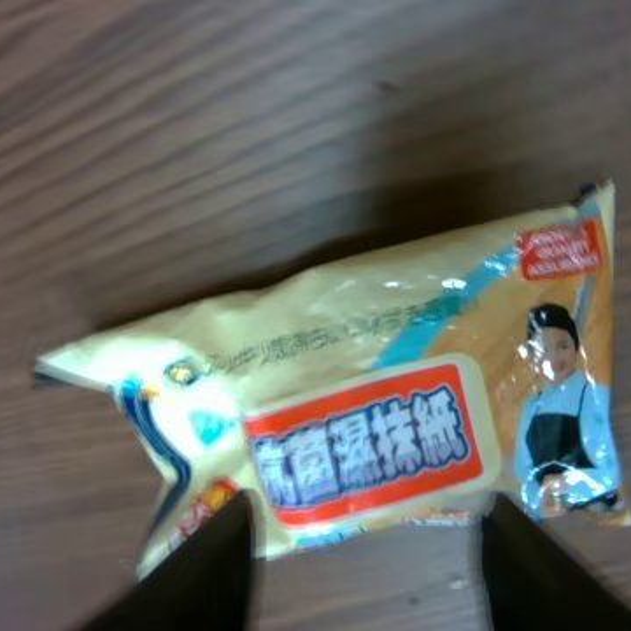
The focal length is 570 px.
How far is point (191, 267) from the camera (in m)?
0.22
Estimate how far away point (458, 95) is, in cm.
19.2
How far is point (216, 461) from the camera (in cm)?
20.1
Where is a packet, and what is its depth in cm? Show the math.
Pixel: (377, 391)
Opposite edges: (321, 267), (397, 523)
Apparent size = √((397 − 321)² + (523 − 267)²) = 267 px
Physical size ≈ 8.4 cm
Depth = focal length × physical size / apparent size = 570 × 8.4 / 267 = 17.9 cm
